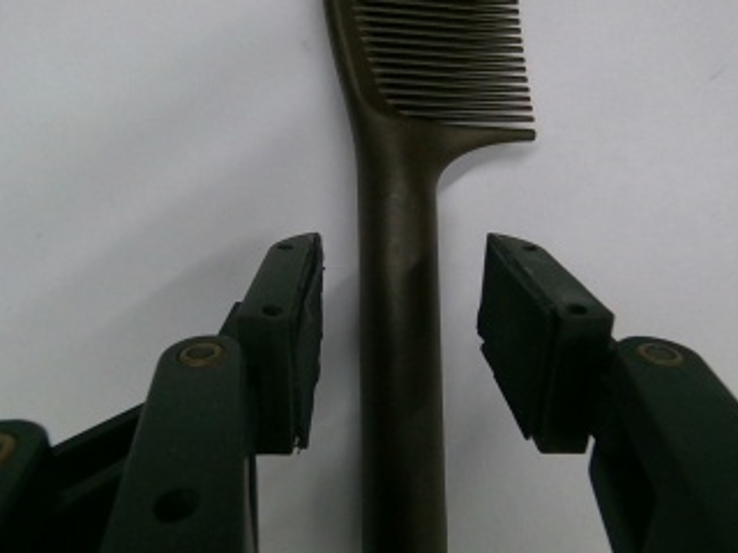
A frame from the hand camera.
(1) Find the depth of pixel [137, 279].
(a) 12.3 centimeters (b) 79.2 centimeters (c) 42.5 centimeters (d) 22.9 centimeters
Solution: a
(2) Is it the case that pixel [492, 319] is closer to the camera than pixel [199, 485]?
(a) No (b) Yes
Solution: a
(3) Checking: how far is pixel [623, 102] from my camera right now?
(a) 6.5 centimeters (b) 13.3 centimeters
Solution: b
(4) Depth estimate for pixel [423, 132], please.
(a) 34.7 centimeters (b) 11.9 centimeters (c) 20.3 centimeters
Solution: b
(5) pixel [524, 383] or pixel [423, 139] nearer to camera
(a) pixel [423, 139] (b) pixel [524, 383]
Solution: b
